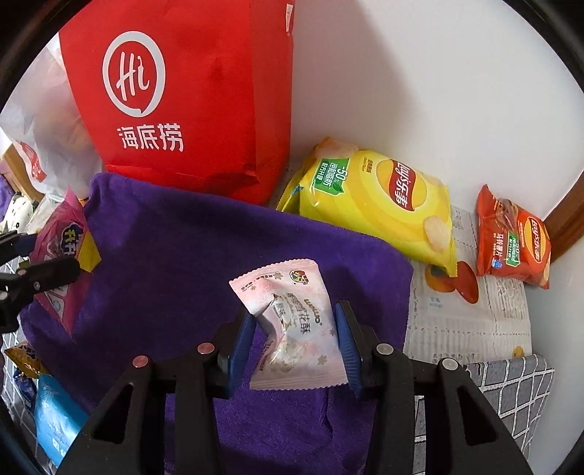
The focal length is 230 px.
[request] i need the depth for the point at (284, 176)
Report lengths in centimeters. A rough figure will do.
[reply] roughly 24cm
[request] Say whether the point at (268, 383) sits closer to the lens than the point at (294, 197) does.
[reply] yes
[request] I need to know which of the point at (237, 147) and the point at (160, 173) is farther from the camera.
[reply] the point at (160, 173)
